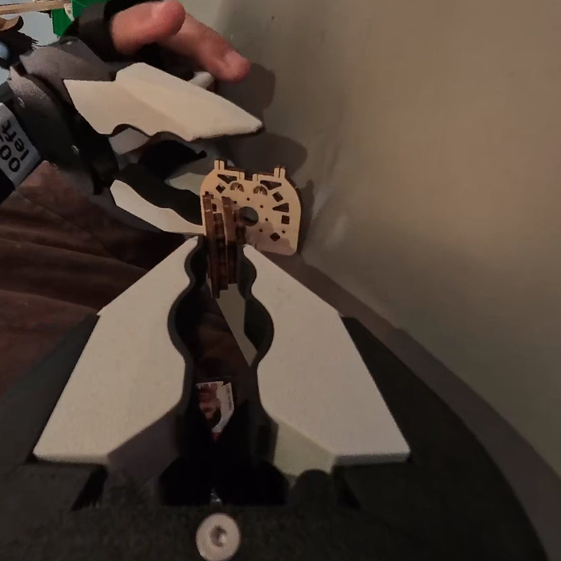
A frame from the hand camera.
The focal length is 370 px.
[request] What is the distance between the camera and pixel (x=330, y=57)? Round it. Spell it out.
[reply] Fourteen centimetres.
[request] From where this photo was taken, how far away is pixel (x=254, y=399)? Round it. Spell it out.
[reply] Seven centimetres.
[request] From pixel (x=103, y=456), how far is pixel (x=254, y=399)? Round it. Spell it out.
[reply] Three centimetres.
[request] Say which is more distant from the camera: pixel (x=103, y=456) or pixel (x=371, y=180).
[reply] Pixel (x=371, y=180).
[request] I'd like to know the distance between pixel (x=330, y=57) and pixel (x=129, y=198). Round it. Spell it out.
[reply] Thirteen centimetres.
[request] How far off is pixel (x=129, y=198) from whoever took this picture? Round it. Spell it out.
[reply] Twenty centimetres.
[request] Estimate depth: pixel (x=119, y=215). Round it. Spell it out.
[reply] Twenty-two centimetres.
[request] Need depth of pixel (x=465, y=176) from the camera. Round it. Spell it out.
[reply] Ten centimetres.
